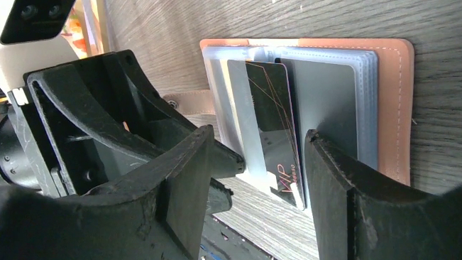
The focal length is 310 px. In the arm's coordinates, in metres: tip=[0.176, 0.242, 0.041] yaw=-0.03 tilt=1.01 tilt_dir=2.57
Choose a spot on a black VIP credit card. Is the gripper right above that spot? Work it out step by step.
Black VIP credit card: pixel (267, 74)
Going straight down, the gripper lands at: (288, 124)
Gap right in the picture ≈ -0.017 m
Gap up in the picture ≈ 0.024 m
Picture right, in the arm's axes = (cos(yaw), sin(yaw)) = (cos(-0.03), sin(-0.03)) = (1.000, -0.030)
Picture up, in the arm's axes = (-sin(yaw), cos(yaw)) = (0.030, 1.000)
Move = gap right · picture right + gap up · picture up = -0.017 · (1.000, -0.030) + 0.024 · (0.030, 1.000) = (-0.016, 0.025) m
Goal = tip + move = (0.176, 0.242) + (-0.016, 0.025) = (0.160, 0.267) m
Distance to move = √((-0.016)² + 0.025²) = 0.030 m
Lined up (within 0.02 m)? 0.030 ≥ 0.02, so no
